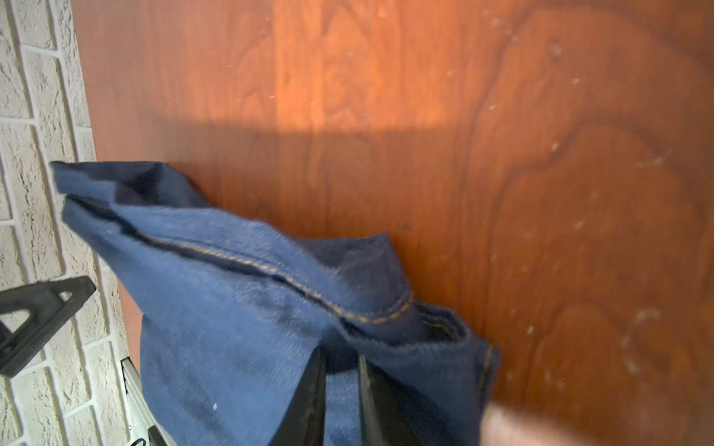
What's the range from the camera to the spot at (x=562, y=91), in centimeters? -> 6.4 centimeters
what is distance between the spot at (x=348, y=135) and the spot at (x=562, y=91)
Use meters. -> 0.069 meters
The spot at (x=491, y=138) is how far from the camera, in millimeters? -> 75 millimeters
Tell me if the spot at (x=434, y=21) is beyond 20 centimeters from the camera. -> no
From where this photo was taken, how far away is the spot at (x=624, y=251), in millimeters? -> 62 millimeters
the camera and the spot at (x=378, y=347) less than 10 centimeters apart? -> yes
